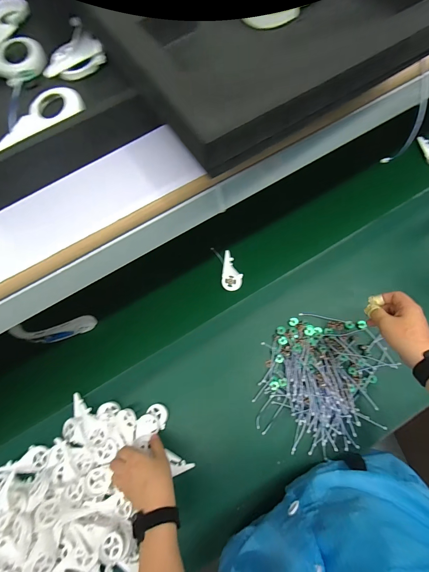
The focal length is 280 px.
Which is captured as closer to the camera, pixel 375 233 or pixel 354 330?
pixel 354 330

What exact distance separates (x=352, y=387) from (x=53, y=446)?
628 mm

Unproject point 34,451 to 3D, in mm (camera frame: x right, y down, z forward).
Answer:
(-378, 347, 576)

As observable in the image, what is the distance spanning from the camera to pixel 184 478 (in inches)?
21.22

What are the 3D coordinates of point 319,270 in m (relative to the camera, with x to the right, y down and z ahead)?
(0.257, -0.037, 0.674)

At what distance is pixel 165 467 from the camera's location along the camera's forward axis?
18.65 inches

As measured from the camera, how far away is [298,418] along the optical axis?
0.546m

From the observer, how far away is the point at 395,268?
2.179 feet

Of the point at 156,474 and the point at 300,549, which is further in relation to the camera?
the point at 156,474

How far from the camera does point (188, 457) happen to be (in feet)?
1.834

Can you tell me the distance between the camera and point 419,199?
2.337 ft

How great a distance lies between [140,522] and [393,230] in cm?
79.1

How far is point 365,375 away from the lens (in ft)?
1.907

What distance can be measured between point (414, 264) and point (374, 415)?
1.200 feet

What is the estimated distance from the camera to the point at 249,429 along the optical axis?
566mm

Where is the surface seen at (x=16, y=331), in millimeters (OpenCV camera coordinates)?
(-443, 101, 617)

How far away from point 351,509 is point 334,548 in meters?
0.050

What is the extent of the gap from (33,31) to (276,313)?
0.589 metres

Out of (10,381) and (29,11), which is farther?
(10,381)

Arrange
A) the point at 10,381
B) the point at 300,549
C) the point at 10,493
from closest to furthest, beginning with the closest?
the point at 300,549, the point at 10,493, the point at 10,381

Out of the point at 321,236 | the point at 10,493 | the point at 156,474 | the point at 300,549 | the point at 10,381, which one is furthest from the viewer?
the point at 321,236

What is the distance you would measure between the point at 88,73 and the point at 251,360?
0.538 metres

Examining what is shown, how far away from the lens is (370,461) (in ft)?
1.649
